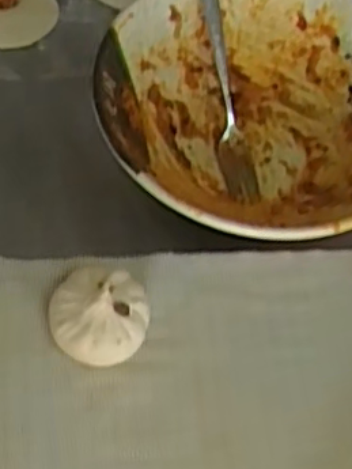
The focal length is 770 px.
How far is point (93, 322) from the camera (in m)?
0.410
